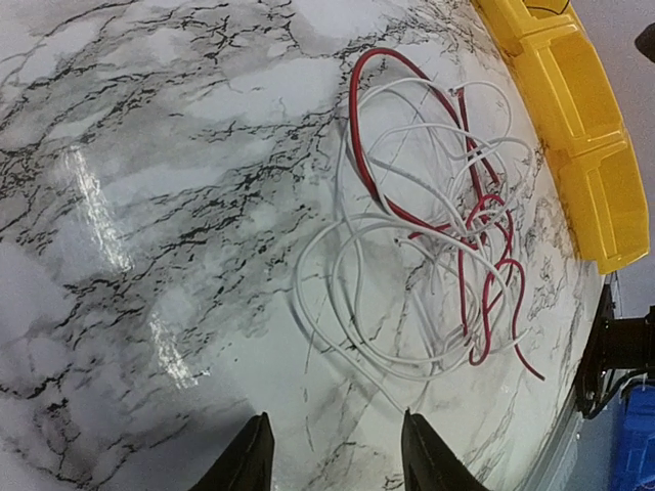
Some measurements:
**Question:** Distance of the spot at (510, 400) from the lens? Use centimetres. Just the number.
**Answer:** 18.7

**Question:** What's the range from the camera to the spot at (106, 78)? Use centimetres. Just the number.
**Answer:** 8.5

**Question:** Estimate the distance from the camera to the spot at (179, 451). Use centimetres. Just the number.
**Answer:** 8.5

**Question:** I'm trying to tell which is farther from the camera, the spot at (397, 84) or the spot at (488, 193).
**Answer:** spot at (488, 193)

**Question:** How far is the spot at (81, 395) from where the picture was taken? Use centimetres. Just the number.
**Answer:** 7.2

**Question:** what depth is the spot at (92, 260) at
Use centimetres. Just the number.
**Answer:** 8.0

